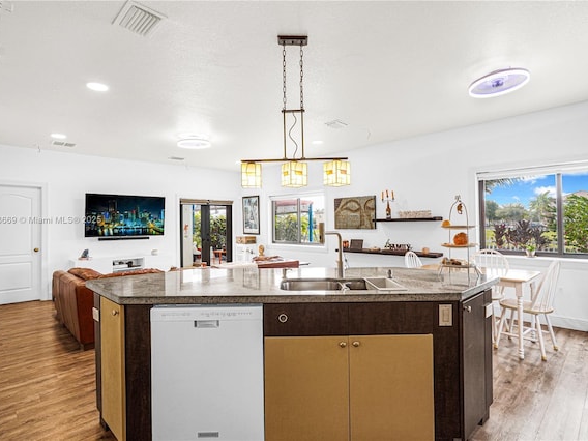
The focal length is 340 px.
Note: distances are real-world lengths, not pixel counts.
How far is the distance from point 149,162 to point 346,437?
683 centimetres

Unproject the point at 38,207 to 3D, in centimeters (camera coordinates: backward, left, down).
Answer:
(-603, 444, -22)

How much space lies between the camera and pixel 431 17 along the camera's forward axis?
7.33 feet

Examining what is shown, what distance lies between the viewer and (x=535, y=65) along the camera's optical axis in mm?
2938

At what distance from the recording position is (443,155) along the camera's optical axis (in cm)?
505

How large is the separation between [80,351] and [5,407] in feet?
3.57

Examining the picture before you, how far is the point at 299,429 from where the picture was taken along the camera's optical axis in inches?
73.0

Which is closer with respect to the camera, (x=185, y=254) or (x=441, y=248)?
(x=441, y=248)

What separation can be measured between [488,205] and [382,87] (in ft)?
8.57

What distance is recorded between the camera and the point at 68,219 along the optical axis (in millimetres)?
6313

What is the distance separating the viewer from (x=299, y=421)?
6.08 ft

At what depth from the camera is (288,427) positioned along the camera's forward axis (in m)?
1.86

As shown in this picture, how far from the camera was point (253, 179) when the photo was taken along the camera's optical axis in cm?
286

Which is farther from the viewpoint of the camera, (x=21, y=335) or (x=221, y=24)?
(x=21, y=335)

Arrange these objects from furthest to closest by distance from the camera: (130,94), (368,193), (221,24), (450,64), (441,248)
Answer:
(368,193) > (441,248) > (130,94) > (450,64) > (221,24)

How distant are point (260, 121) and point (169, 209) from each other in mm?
4045

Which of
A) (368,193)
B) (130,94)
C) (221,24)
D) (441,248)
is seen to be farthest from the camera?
(368,193)

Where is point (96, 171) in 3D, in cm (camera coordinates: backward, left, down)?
(-662, 378, -94)

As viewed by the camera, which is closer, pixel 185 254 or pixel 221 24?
pixel 221 24

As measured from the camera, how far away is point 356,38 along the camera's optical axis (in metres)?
2.49

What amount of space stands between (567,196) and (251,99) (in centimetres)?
404

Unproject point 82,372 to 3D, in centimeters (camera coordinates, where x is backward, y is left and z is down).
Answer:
(-310, 190, 136)

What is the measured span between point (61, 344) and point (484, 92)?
5241 mm
